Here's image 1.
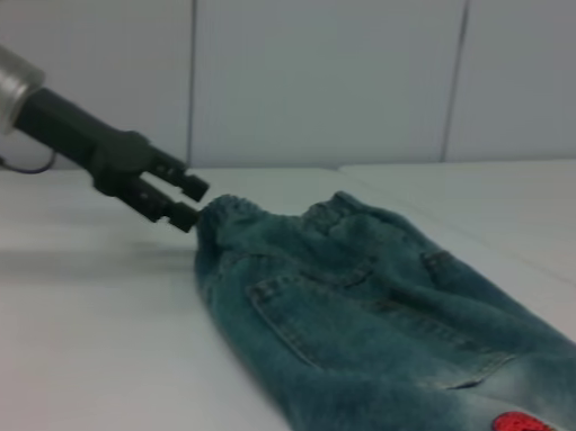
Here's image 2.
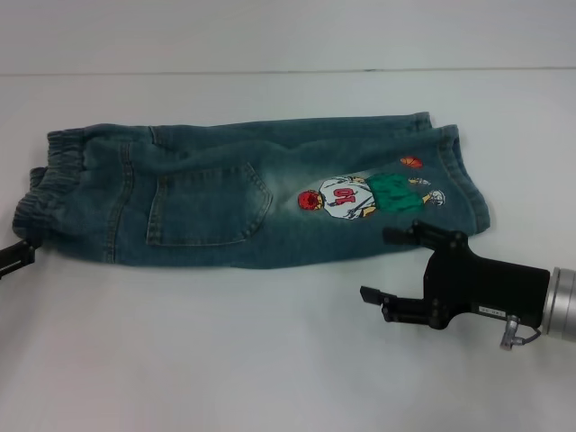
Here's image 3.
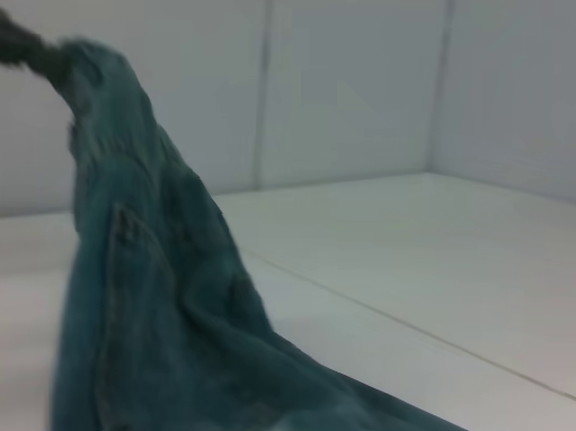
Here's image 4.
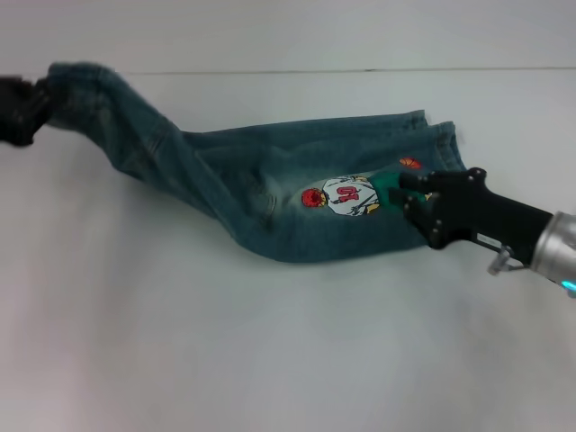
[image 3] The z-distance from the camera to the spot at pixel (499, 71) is 110.4 centimetres.
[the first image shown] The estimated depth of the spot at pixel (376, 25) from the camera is 87.7 centimetres.
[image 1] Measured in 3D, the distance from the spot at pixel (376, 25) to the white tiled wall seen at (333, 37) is 6.3 centimetres.
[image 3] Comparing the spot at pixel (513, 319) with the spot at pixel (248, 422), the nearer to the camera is the spot at pixel (248, 422).
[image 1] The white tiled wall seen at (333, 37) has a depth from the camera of 85.9 centimetres.
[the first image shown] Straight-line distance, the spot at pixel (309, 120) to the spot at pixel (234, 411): 58.1 centimetres.
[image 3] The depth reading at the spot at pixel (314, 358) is 46.5 centimetres.
